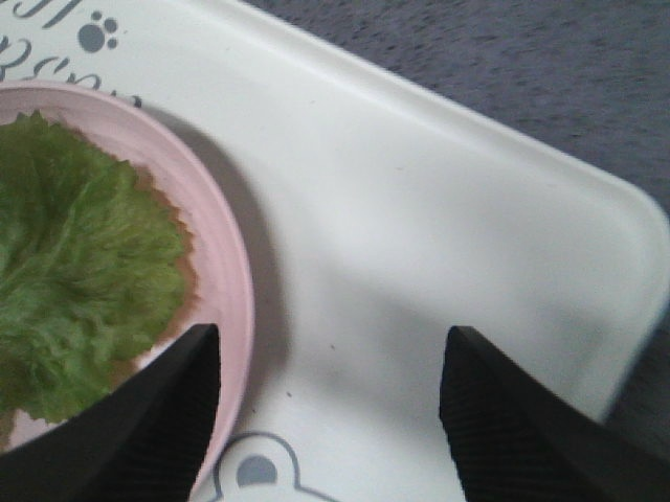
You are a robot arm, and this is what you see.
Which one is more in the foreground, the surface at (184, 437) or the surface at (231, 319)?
surface at (184, 437)
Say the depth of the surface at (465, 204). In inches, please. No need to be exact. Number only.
9
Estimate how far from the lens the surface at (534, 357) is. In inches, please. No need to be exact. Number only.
8
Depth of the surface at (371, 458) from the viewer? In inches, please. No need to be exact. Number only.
8
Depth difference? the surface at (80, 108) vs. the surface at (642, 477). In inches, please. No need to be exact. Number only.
6
